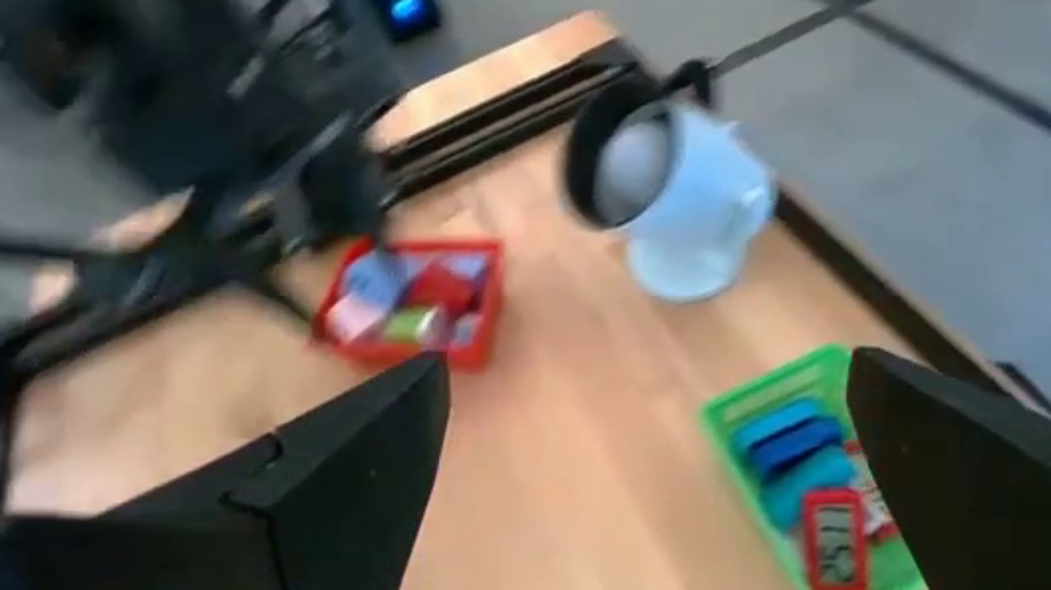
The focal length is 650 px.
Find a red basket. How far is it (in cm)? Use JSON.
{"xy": [467, 362], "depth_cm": 53.2}
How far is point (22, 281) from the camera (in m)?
0.71
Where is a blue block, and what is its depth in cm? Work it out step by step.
Pixel: (825, 471)
Edge pixels: (769, 515), (847, 454)
Size in pixels = sqrt((847 - 769)^2 + (515 - 454)^2) = 99 px
Actual size ≈ 6.4 cm
Distance from the camera = focal length * actual size / size in pixels = 650 * 6.4 / 99 = 42.0 cm
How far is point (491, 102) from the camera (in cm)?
75.3
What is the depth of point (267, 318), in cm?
63.1
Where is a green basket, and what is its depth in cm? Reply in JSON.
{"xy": [811, 378], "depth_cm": 45.3}
